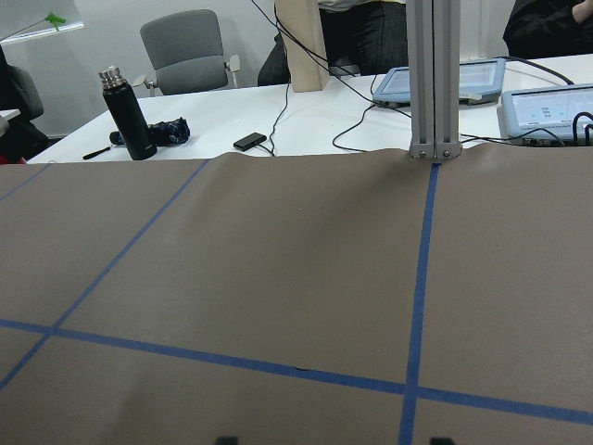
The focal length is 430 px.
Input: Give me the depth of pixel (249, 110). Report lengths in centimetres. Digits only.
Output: 126.1
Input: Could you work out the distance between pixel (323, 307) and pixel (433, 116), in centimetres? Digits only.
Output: 31.6
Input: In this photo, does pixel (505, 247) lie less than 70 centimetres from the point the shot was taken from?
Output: Yes
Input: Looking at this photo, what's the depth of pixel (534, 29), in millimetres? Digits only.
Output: 1370
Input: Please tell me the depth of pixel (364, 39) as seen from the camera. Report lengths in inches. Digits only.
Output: 54.5
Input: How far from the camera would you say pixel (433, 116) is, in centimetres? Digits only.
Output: 58.3
